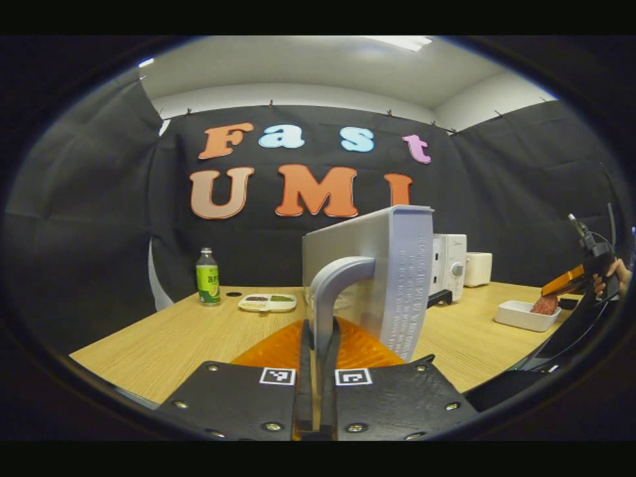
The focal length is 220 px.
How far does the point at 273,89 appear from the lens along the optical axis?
3.646 ft

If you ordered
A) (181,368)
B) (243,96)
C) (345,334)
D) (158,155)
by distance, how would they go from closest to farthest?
(345,334) → (181,368) → (158,155) → (243,96)

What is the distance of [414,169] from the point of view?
98.0 cm

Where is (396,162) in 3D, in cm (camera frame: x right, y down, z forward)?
(40.4, -44.3, 97.0)

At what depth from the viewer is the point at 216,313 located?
47.2 centimetres

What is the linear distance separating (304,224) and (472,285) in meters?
0.71

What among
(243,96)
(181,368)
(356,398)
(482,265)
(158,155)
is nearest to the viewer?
(356,398)

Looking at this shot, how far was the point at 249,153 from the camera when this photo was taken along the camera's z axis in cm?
88.3

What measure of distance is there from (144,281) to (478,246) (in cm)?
176.5

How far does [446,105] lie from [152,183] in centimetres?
284.0

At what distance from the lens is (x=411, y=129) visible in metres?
1.03

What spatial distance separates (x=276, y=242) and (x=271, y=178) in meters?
0.33

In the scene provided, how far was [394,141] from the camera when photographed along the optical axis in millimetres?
993

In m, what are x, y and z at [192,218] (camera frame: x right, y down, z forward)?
(-0.572, -0.105, 0.842)

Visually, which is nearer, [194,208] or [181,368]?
[181,368]

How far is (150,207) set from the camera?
801mm

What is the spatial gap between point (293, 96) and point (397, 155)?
85.2 cm

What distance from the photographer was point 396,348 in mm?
116

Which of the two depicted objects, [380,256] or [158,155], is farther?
[158,155]

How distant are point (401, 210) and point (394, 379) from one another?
9.8 centimetres

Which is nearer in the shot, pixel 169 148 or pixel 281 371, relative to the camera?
pixel 281 371

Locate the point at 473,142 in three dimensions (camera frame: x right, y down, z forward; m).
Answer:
(1.165, -0.825, 1.101)

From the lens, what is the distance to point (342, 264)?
127 millimetres
